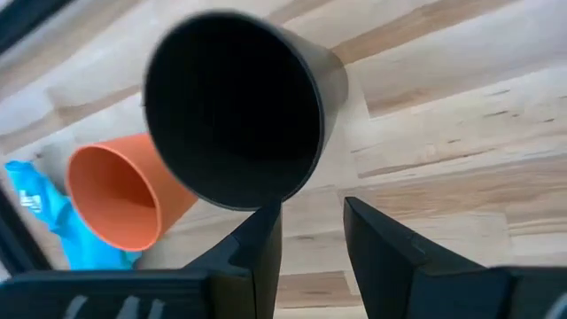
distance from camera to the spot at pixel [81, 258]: 386 millimetres
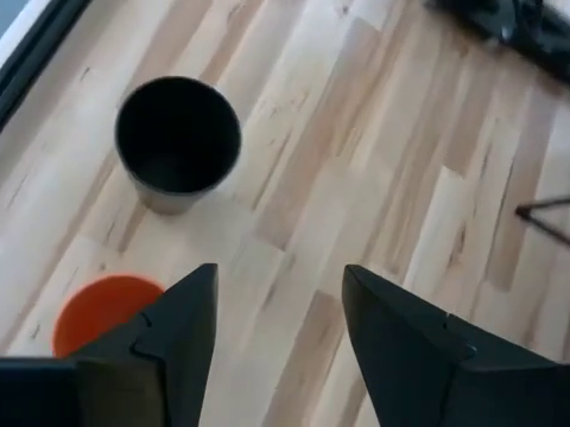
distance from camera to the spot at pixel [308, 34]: 430 millimetres
